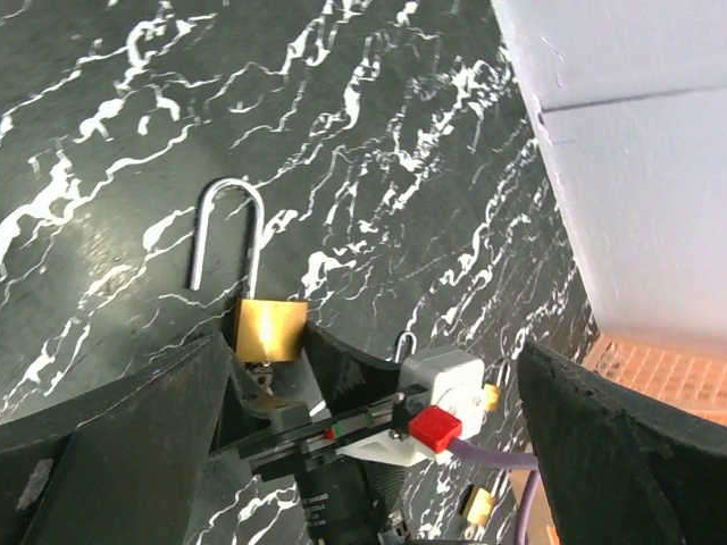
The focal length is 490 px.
Query: Is it more than 0.048 m from the camera to the spot at pixel (110, 477)?
Result: Yes
Query: The spot at pixel (532, 56) — depth? I need it in meters.
Result: About 0.551 m
Query: Camera-to-spot at pixel (336, 342) range? I need it in meters.
Result: About 0.359 m
Query: Quick one: depth of the spot at pixel (184, 42)? I need it in meters.
Result: About 0.309 m
Query: Depth to the spot at pixel (331, 231), please. I need it in meters.
Result: About 0.404 m
Query: How far from the camera would you say the spot at pixel (389, 284) is? I need it in meters.
Result: About 0.458 m
Query: Range to the spot at pixel (311, 235)? I need it in meters.
Result: About 0.392 m
